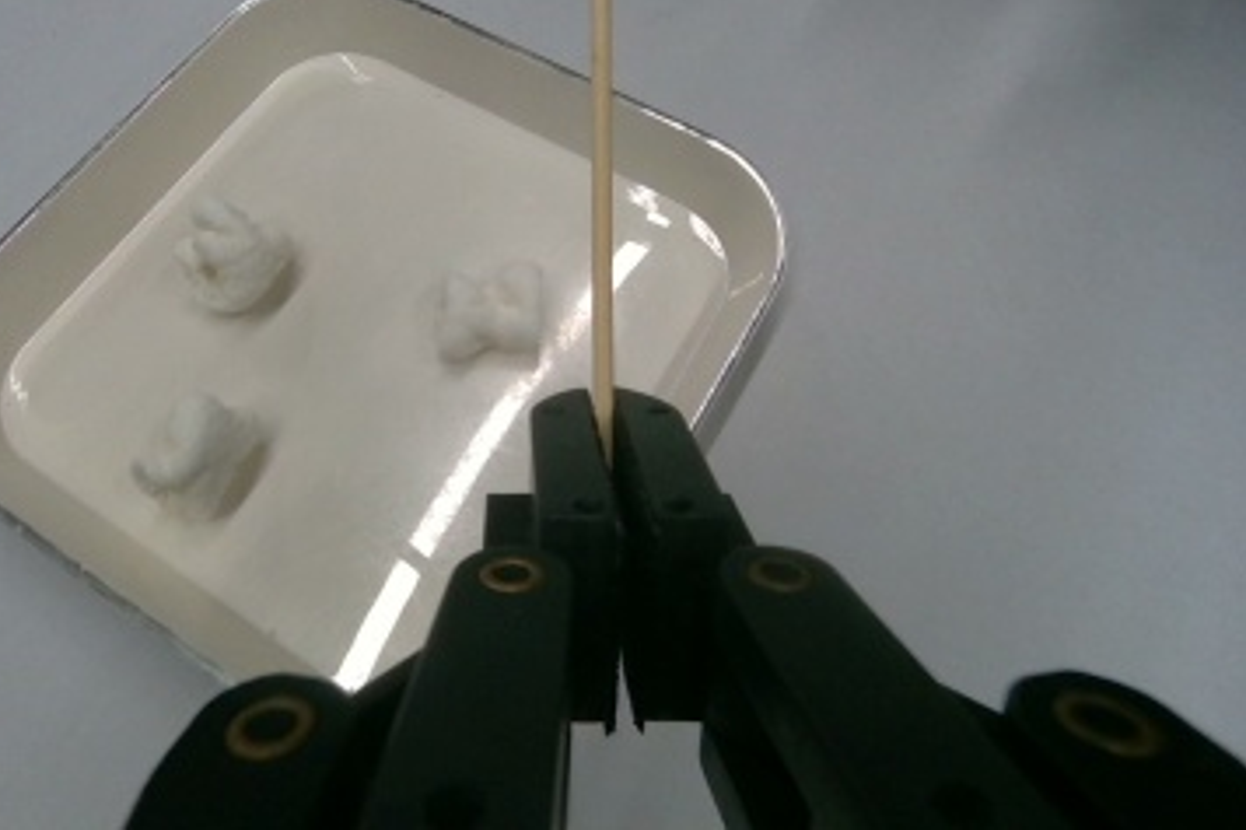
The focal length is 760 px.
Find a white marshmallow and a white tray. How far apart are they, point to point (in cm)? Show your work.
White marshmallow: at (232, 257), depth: about 16.5 cm
White tray: at (351, 117), depth: about 19.9 cm
Difference across the image: about 4.7 cm
Depth difference = 19.9 - 16.5 = 3.4 cm
Straight-line distance = sqrt(difference across the image^2 + depth difference^2) = sqrt(4.7^2 + 3.4^2) = 5.8 cm
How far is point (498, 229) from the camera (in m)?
0.185
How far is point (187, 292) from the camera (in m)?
0.181
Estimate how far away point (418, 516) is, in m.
0.161
